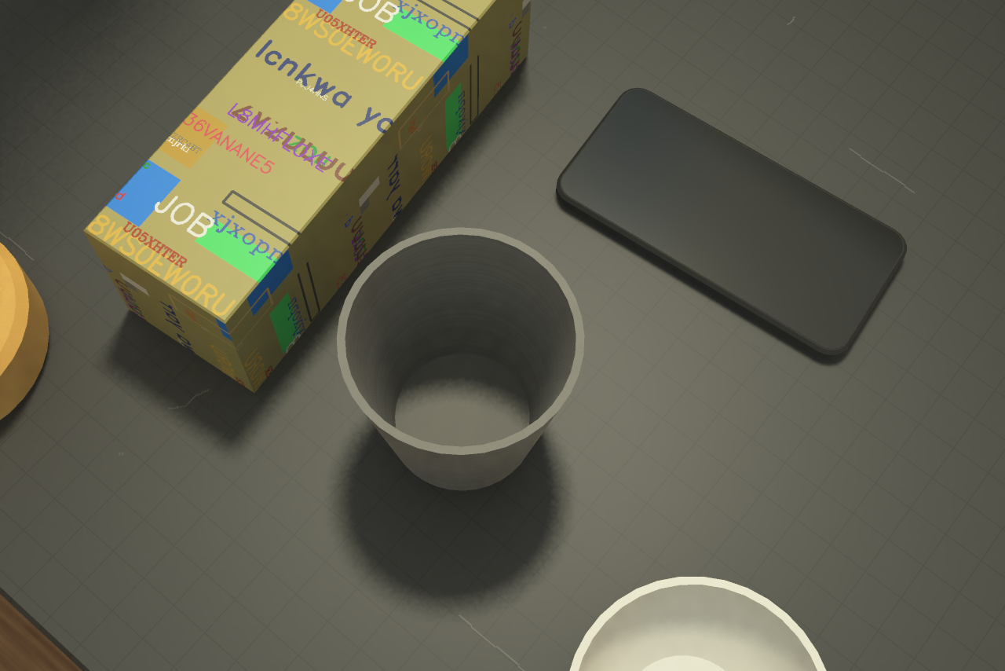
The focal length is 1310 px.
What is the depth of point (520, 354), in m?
0.530
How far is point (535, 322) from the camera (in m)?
0.505
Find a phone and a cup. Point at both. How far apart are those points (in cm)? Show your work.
Phone: at (732, 221), depth ≈ 57.3 cm
Cup: at (460, 352), depth ≈ 54.9 cm
Offset in the image plane ≈ 13.1 cm
Depth offset = 57.3 - 54.9 = 2.4 cm
Total distance = √(offset in the image plane² + depth offset²) = √(13.1² + 2.4²) = 13.3 cm
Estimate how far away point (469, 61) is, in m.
0.552
